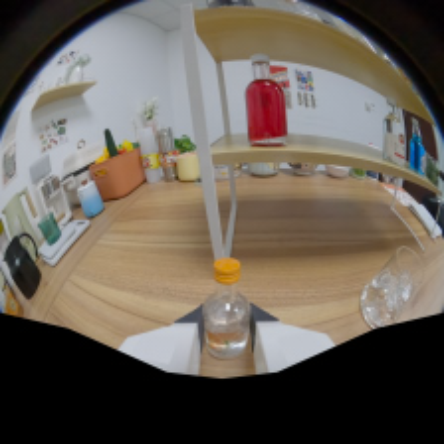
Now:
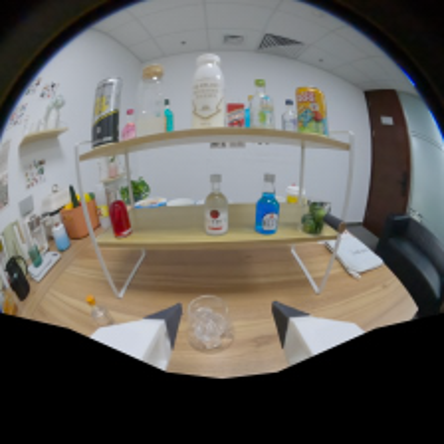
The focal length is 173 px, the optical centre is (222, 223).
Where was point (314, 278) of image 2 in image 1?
[418, 237]
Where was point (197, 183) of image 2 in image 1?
hidden
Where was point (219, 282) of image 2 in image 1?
[356, 238]
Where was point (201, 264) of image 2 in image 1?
[323, 217]
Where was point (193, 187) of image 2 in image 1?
hidden
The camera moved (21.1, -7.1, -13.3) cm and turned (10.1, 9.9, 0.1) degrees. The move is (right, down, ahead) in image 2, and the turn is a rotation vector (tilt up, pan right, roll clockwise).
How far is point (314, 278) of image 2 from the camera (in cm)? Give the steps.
Match in image 1: (418, 237)
Lens distortion: too large to triangulate
Depth ≈ 39.4 cm
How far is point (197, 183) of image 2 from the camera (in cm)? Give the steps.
Match in image 1: hidden, so can't triangulate
Depth ≈ 207.4 cm
